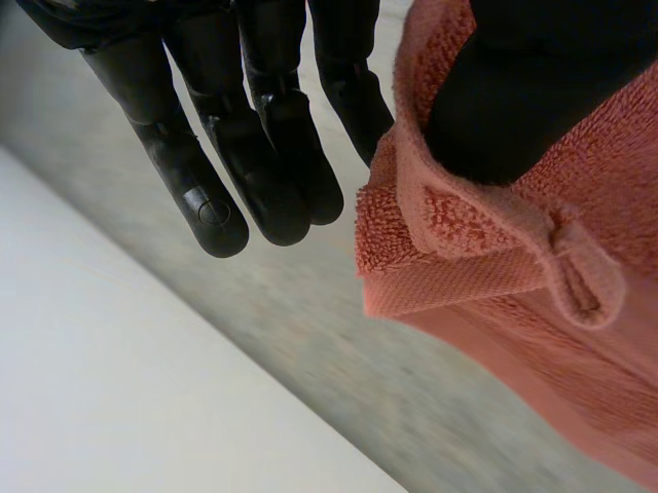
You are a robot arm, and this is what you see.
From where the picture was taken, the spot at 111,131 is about 82.1 cm away.
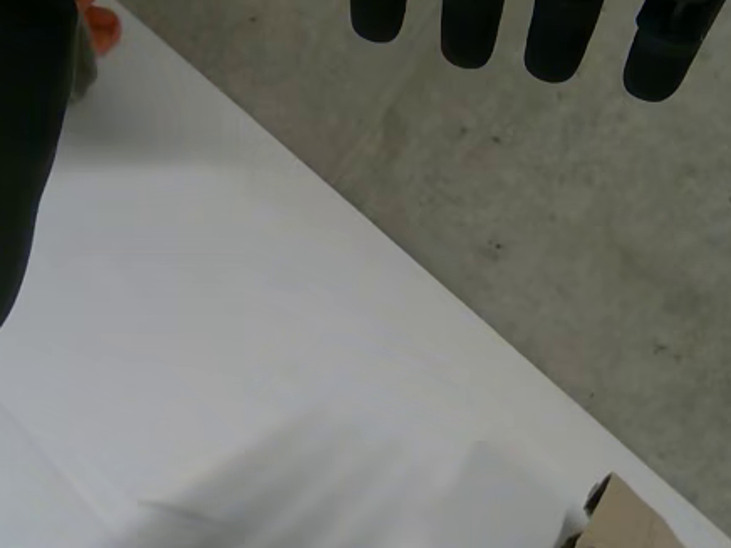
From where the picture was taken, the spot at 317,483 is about 40.1 cm away.
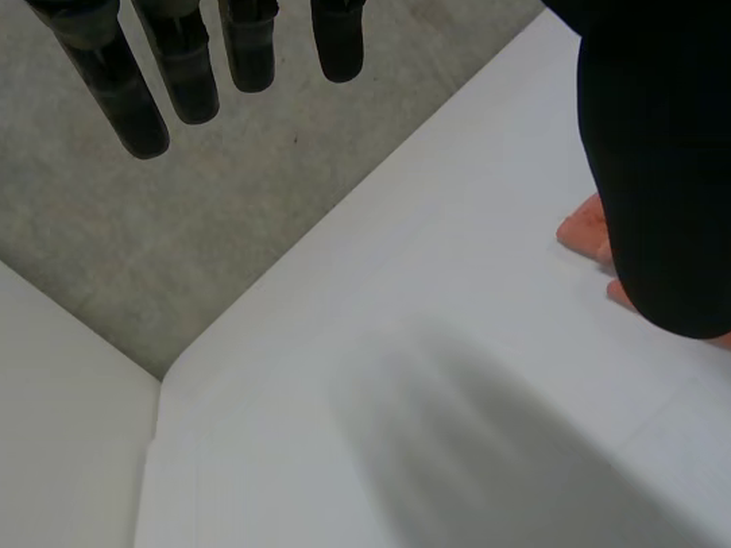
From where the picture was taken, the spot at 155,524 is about 42.5 cm away.
